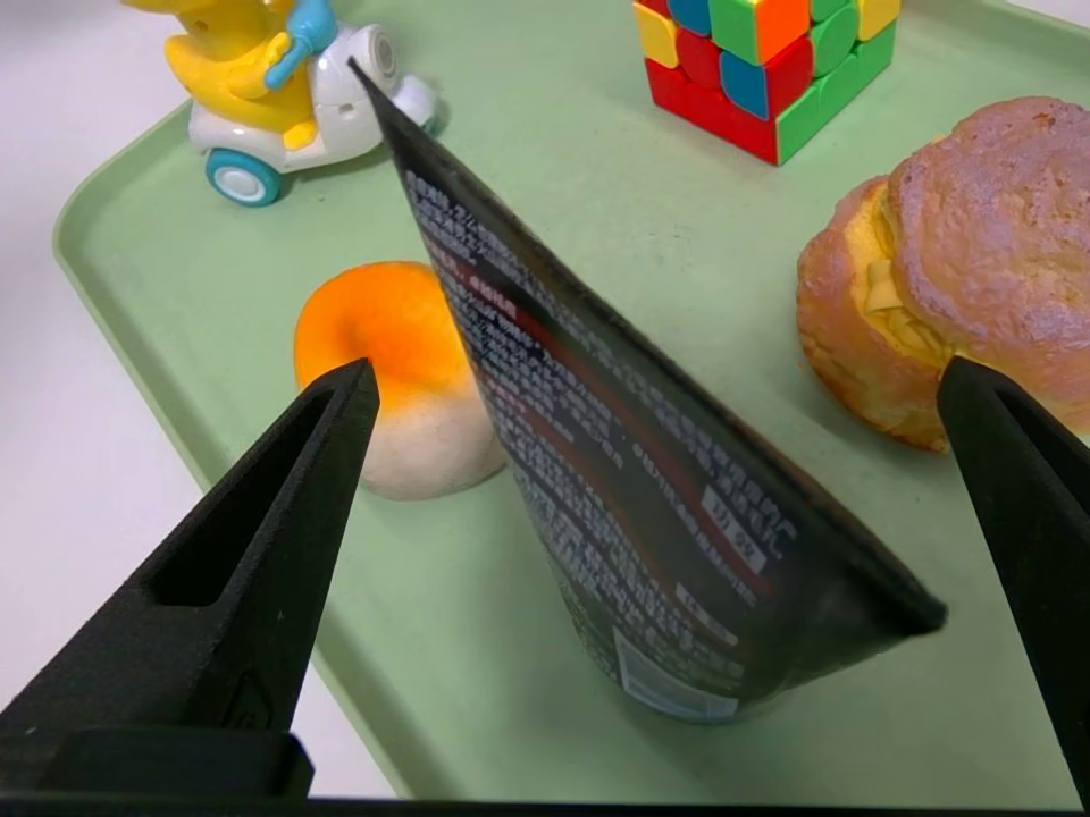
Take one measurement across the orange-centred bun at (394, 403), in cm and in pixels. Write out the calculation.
True size ≈ 6.1 cm
Endpoints: (345, 272), (430, 497)
Apparent size = sqrt((430 - 345)^2 + (497 - 272)^2) = 241 px
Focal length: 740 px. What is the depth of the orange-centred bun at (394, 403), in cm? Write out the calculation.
Distance from the camera = focal length * true size / apparent size = 740 * 6.1 / 241 = 18.7 cm
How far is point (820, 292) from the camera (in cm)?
16.5
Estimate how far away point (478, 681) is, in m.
0.175
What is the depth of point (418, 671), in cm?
17.9
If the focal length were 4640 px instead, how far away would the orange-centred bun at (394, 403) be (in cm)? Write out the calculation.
Distance from the camera = focal length * true size / apparent size = 4640 * 6.1 / 241 = 117.4 cm
